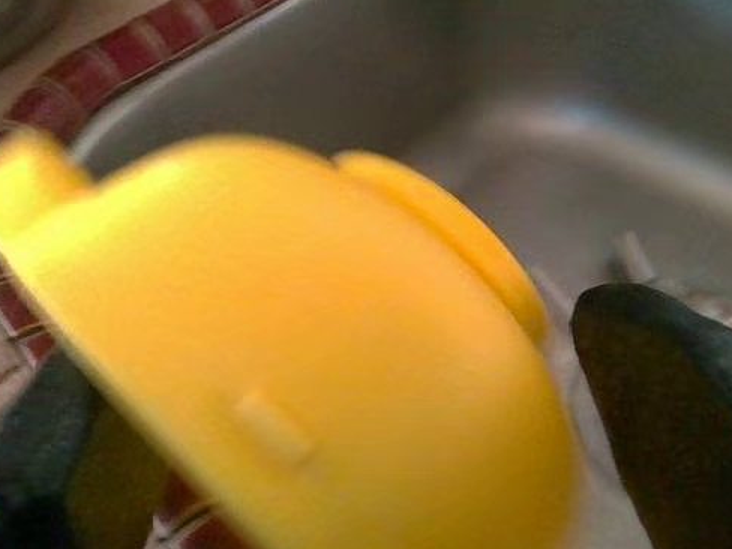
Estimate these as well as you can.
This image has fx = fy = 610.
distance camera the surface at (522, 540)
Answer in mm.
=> 69 mm
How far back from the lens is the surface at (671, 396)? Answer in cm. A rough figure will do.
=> 7 cm
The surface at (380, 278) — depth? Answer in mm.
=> 68 mm
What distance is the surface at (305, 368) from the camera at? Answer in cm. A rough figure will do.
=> 6 cm
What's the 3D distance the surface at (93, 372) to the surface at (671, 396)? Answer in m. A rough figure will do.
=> 0.07 m
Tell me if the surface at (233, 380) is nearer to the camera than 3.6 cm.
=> No
